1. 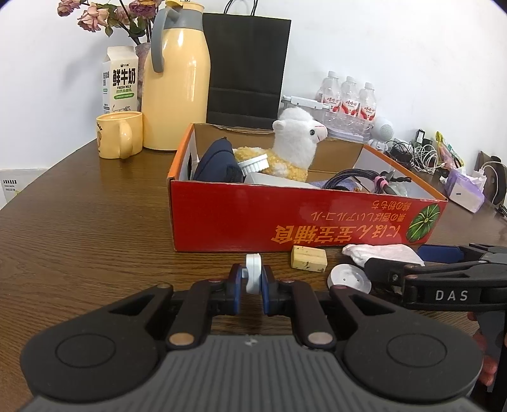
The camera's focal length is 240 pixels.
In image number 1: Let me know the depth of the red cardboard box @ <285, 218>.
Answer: ~197 millimeters.
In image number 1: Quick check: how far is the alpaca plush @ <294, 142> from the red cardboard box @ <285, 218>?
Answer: ~117 millimeters.
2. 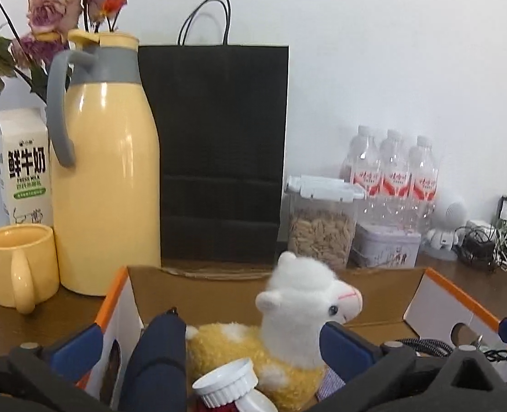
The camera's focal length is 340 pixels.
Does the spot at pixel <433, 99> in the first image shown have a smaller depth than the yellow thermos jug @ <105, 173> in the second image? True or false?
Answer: False.
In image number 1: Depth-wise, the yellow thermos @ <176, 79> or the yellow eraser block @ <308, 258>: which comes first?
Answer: The yellow eraser block.
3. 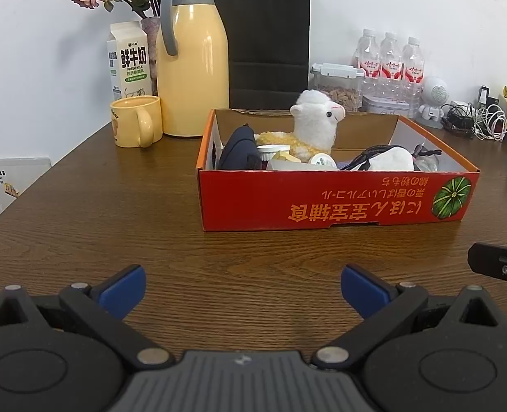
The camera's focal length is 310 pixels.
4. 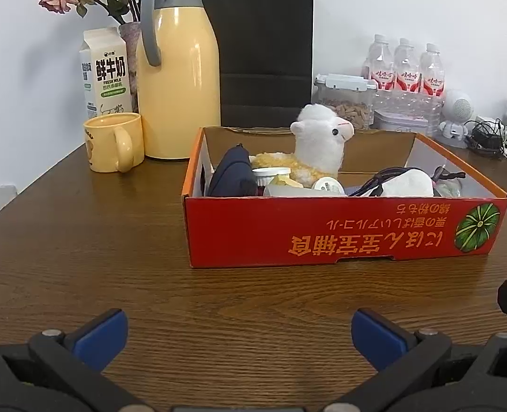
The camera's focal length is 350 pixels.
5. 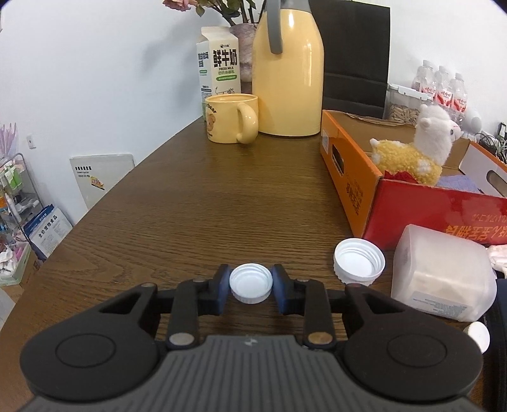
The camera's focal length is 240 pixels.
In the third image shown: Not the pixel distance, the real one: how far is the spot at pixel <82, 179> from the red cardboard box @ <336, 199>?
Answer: ~360 millimeters.
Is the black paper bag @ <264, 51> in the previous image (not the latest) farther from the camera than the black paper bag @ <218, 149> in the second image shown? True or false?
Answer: True.
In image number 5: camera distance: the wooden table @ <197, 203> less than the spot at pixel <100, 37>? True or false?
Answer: True.
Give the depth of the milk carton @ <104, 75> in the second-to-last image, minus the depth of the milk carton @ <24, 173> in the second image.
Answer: 165 millimeters.
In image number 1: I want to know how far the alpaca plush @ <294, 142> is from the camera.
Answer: ~271 millimeters.
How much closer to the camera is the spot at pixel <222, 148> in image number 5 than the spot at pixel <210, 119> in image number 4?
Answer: 181 millimeters.
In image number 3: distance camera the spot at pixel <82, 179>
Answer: ~411 millimeters.
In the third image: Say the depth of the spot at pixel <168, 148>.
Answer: ~513 millimeters.
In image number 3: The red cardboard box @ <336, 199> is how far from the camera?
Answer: ~296 millimeters.
